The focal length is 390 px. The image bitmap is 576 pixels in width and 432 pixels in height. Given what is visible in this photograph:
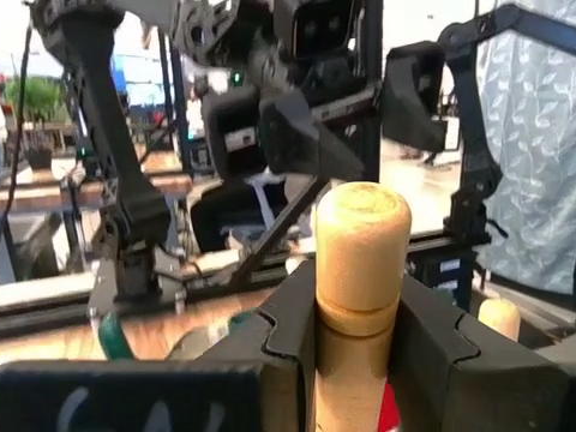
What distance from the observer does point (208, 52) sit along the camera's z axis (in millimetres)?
353

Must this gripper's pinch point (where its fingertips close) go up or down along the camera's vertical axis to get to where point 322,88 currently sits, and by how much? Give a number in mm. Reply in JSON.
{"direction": "up", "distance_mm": 111}

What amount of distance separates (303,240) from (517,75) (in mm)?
1808

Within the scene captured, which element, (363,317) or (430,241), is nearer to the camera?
(363,317)

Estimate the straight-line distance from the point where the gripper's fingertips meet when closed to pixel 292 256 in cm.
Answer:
57.9

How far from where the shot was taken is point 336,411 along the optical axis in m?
0.094

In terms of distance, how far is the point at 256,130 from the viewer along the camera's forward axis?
26.6 centimetres

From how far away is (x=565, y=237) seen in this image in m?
1.851

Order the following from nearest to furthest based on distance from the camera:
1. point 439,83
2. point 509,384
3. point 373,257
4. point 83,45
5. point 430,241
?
point 509,384 → point 373,257 → point 439,83 → point 83,45 → point 430,241

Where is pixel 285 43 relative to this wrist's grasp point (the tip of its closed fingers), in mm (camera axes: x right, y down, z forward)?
(-18, -142, 168)

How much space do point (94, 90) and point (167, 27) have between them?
0.160 m

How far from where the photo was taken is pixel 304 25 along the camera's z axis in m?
0.260

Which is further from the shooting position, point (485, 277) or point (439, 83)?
point (485, 277)

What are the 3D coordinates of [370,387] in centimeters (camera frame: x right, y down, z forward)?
(1.9, 3.9, 8.8)

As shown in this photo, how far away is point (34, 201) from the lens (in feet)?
4.568

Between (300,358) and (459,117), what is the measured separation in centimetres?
73.0

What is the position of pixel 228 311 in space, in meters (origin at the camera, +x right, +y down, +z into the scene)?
(-0.082, 0.134, 0.549)

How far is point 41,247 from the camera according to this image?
1997 millimetres

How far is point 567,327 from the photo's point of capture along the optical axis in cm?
183.3

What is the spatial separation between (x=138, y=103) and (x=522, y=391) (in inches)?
116.11

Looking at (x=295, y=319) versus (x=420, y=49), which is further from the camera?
(x=420, y=49)

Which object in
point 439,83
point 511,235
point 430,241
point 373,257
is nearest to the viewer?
point 373,257

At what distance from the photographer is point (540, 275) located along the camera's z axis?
198.4 centimetres

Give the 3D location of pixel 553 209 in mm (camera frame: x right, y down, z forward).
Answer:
(1346, -33, 1875)

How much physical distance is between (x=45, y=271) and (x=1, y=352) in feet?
5.699

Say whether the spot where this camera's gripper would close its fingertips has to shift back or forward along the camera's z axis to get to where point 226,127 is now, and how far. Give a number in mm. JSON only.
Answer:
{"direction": "forward", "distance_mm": 150}

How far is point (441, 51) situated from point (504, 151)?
2.084 m
